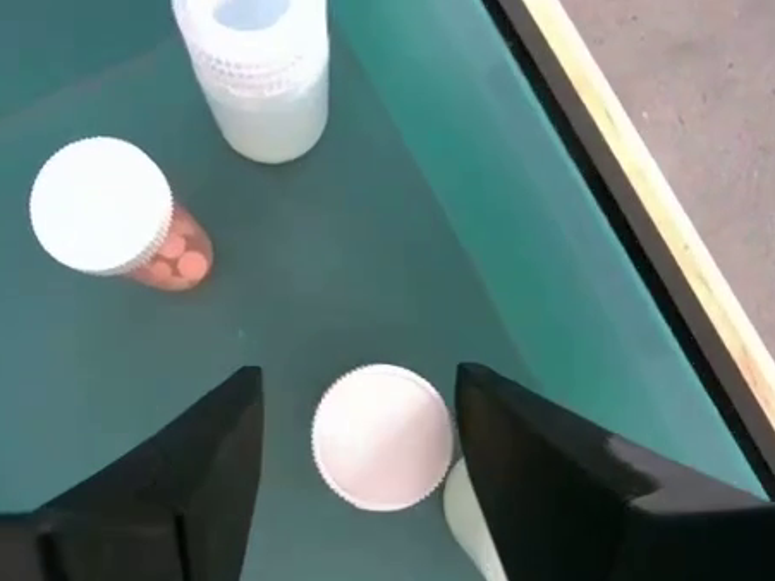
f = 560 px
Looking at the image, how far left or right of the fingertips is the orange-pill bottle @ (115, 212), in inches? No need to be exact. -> left: 2 in
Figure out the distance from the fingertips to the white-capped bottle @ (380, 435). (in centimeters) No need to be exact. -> 1 cm
